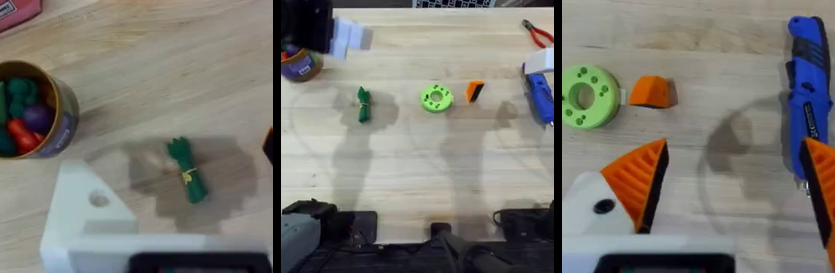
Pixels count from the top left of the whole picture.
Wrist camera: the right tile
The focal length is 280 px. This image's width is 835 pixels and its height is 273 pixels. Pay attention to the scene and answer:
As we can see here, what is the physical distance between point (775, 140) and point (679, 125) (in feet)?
0.445

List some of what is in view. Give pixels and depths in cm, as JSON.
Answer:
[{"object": "blue screwdriver", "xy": [810, 87], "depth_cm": 32.5}, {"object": "lime-green disc", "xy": [585, 96], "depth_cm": 41.2}]

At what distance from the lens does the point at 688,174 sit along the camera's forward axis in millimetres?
396

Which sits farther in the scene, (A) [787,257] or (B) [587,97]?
(B) [587,97]

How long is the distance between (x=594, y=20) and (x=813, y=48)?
0.994 feet

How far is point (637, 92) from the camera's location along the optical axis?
320 mm

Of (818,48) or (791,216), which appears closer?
(818,48)

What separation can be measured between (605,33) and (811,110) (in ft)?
0.993

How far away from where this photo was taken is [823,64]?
0.323 m

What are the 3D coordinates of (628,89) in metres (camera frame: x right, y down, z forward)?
(-0.098, -0.067, 0.405)

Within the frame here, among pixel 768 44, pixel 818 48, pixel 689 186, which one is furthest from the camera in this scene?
pixel 689 186

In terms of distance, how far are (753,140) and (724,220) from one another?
120 mm

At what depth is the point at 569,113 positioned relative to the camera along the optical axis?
1.331ft

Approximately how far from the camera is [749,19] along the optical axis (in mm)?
371

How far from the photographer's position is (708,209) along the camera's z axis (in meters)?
0.393

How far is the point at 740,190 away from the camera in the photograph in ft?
1.259

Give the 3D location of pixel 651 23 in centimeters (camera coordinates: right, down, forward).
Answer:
(-6.4, -15.9, 39.5)

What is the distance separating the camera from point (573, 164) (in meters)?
0.425
